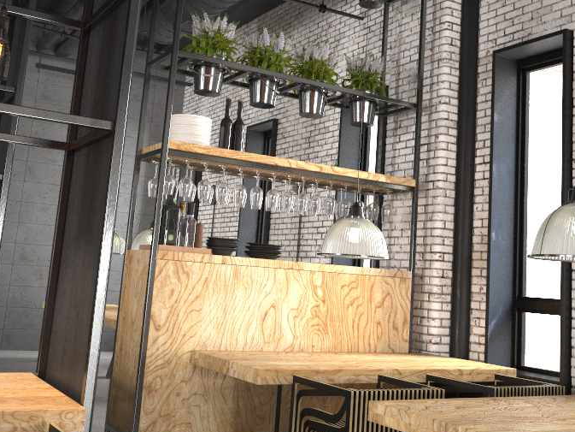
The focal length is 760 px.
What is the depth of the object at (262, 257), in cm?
604.2
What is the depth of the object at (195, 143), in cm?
583.8
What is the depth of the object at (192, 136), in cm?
584.8
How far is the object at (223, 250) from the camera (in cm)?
587.9
